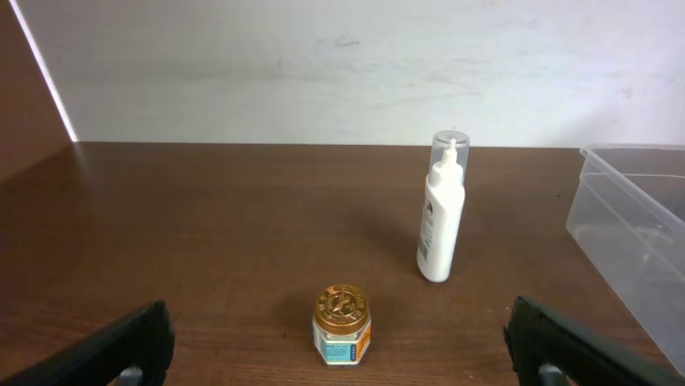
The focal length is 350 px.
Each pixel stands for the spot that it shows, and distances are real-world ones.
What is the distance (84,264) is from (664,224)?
1.775 ft

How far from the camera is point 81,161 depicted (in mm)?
593

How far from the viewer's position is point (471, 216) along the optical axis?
1.448 feet

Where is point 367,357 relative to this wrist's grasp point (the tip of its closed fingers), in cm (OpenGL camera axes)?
(1.8, -9.5, -17.8)

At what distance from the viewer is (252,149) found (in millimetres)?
625

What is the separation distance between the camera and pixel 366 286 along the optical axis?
0.34 meters

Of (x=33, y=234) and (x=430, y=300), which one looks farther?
(x=33, y=234)

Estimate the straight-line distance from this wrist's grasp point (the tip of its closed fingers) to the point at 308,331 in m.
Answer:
0.22

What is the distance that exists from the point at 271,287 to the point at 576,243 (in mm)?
341

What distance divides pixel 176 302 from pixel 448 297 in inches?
10.07

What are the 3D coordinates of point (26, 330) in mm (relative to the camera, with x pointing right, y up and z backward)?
(-276, -118, -298)

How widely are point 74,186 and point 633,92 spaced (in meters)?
0.89

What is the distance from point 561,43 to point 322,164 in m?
0.41

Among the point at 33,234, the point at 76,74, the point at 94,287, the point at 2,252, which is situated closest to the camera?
the point at 94,287

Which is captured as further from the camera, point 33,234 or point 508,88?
point 508,88

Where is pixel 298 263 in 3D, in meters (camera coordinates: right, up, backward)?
(-0.050, -0.073, -0.369)

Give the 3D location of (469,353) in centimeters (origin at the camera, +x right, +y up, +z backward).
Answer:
(9.9, -12.7, -27.6)

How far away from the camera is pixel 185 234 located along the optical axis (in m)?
0.41

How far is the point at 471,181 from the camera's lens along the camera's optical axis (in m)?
0.52

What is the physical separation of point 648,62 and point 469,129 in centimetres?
28.0

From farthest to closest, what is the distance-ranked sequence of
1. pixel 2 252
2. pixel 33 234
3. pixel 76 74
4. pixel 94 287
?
1. pixel 76 74
2. pixel 33 234
3. pixel 2 252
4. pixel 94 287

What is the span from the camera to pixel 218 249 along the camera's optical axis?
0.39 meters

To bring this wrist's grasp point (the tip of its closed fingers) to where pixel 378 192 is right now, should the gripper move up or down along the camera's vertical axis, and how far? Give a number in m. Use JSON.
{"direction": "up", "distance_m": 0.036}

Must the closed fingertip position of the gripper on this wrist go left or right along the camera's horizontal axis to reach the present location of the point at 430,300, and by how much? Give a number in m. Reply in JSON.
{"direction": "right", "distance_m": 0.080}

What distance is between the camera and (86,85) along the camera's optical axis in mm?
619

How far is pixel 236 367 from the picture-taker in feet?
0.88

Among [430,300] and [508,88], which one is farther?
[508,88]
